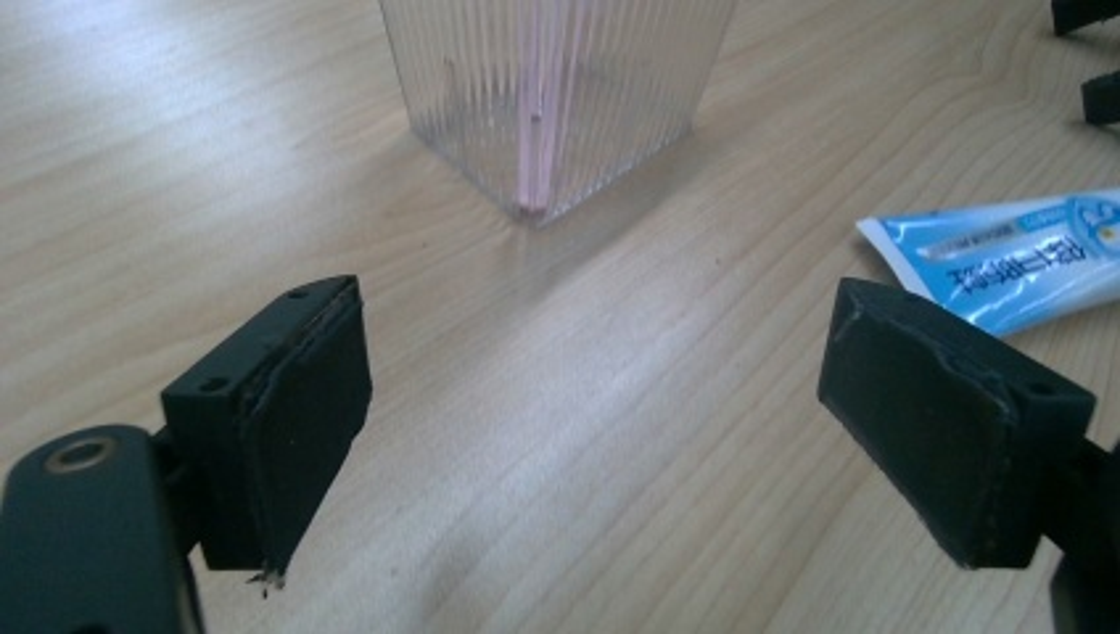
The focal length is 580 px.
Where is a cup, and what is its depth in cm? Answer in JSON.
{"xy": [556, 91], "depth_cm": 16.6}
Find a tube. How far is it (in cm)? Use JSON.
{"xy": [1005, 257], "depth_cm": 20.1}
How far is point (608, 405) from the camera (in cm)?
18.0
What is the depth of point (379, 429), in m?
0.17
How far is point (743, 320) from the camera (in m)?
0.20
